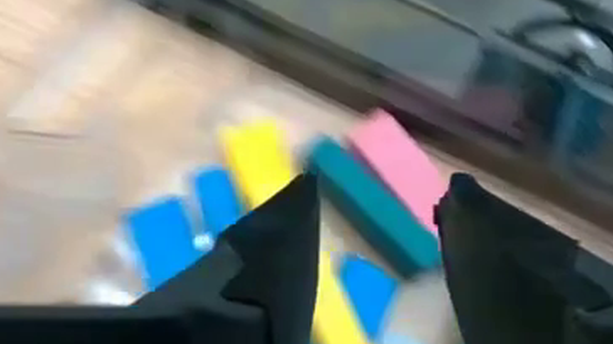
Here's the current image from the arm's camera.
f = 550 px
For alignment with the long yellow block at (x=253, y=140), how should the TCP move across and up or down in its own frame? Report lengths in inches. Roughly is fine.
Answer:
left 2 inches and down 2 inches
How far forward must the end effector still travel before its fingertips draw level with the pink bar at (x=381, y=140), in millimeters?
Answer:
~137 millimeters
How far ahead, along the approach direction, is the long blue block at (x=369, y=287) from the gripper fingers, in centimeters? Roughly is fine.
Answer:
~8 centimeters
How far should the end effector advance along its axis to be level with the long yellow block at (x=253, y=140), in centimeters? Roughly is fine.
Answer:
~13 centimeters
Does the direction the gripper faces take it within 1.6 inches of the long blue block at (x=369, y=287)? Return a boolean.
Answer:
false
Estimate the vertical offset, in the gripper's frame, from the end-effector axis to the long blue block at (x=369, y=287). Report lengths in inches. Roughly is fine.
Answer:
down 4 inches
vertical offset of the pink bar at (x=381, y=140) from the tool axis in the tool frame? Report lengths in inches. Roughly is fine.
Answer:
down 2 inches
